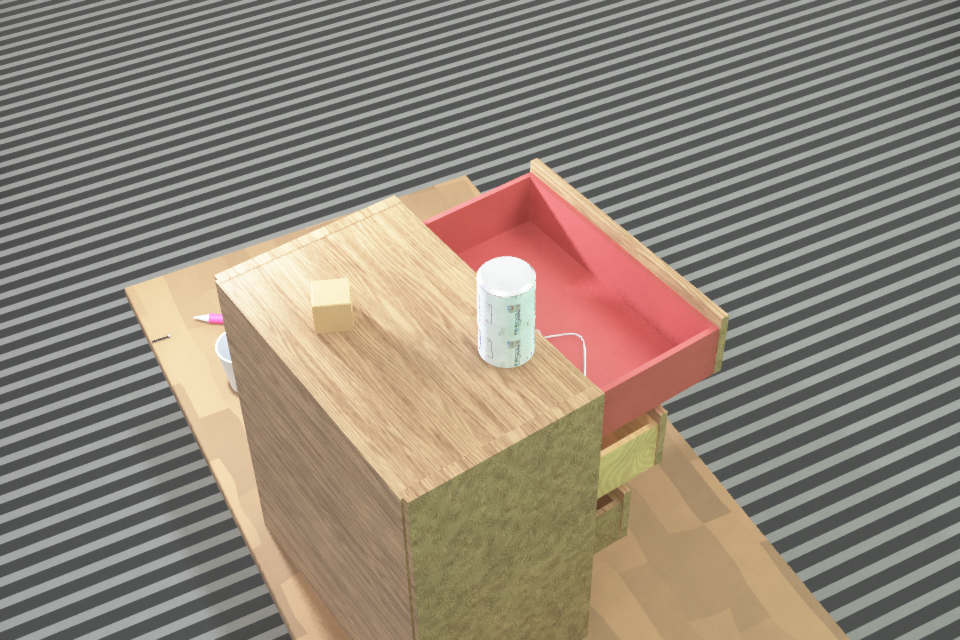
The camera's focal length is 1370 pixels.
How far from the camera would you say the surface at (770,62) is, in feet?
13.6 feet

how far away is the can at (506,311) from the camera in this shot
Answer in feet.
5.0 feet

What's the camera's distance to the cube at (332,305), in feet?
5.3 feet

What's the depth of the surface at (540,634) in this frame, in feet?
5.9 feet

What distance separates the surface at (774,310) from the camera, in feet?
11.0 feet

What's the range from the camera to the surface at (899,110), in feet?
13.0 feet

which one closer to camera, the surface at (505,166) or the surface at (818,431)?
the surface at (818,431)

